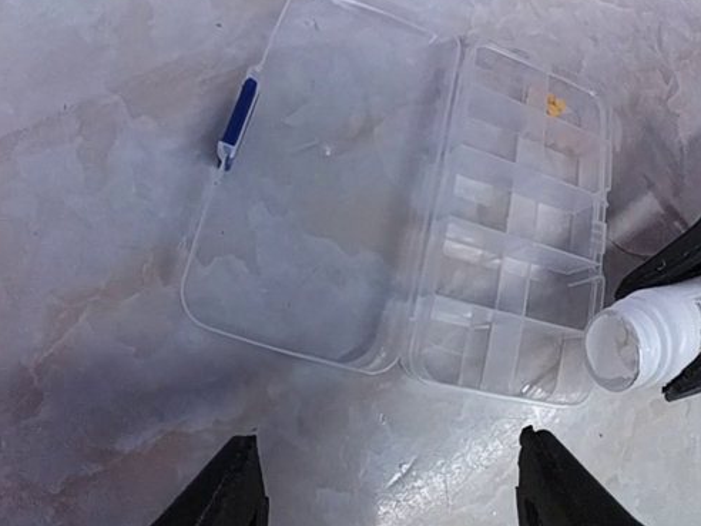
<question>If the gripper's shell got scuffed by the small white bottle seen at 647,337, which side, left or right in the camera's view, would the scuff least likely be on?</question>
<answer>left</answer>
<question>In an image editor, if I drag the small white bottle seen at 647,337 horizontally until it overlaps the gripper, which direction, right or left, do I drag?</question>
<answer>left</answer>
